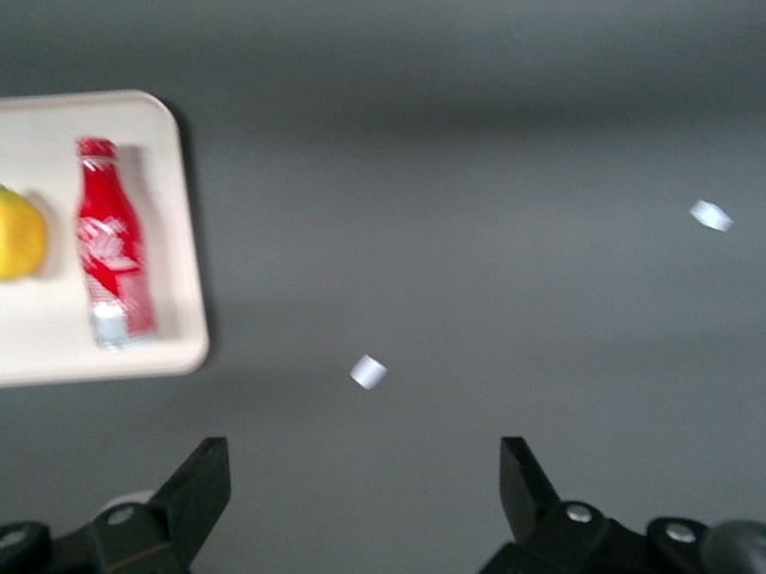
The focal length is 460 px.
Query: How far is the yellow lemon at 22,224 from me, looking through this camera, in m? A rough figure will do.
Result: 0.42
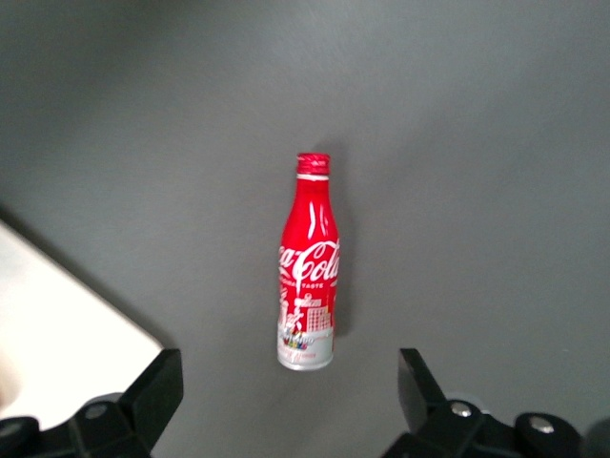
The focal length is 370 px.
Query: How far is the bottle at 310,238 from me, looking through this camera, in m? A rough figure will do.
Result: 0.29
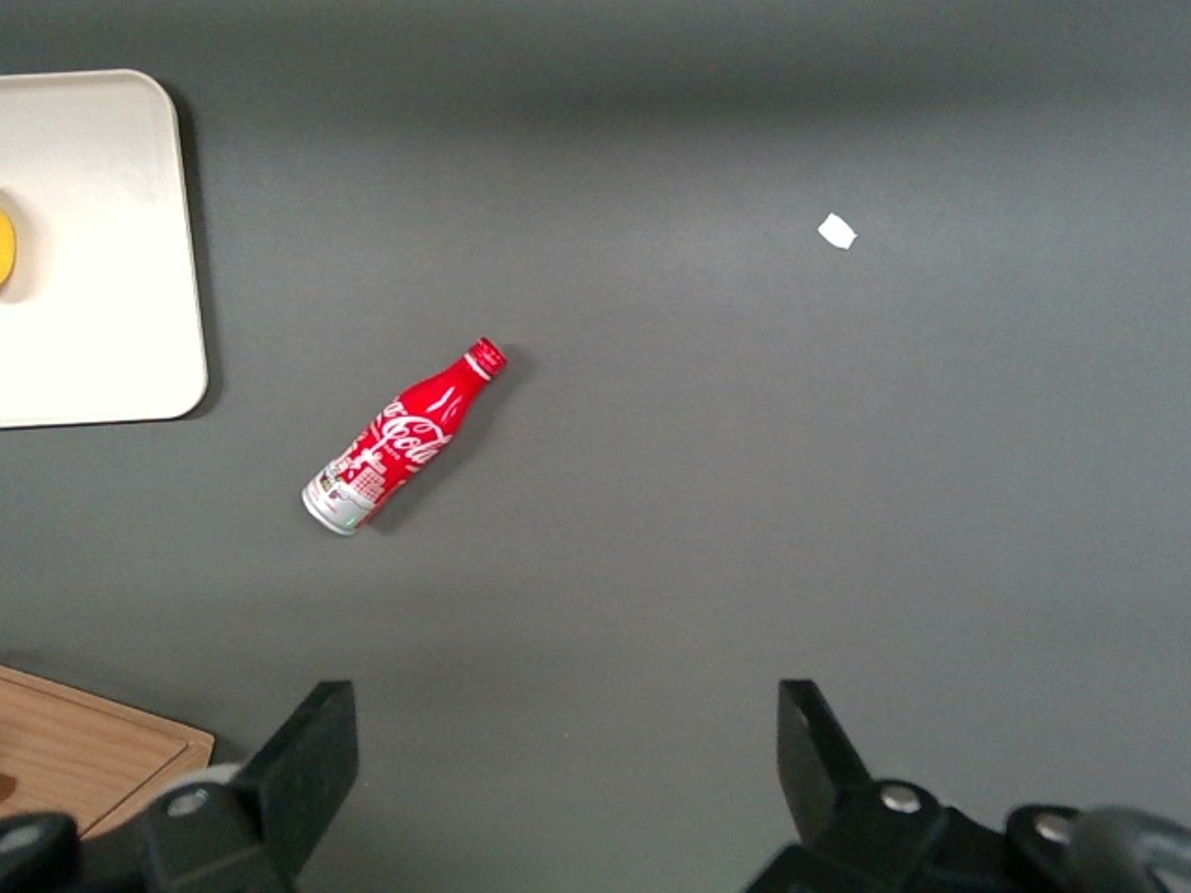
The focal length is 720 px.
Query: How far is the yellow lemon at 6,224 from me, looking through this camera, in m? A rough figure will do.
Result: 0.56
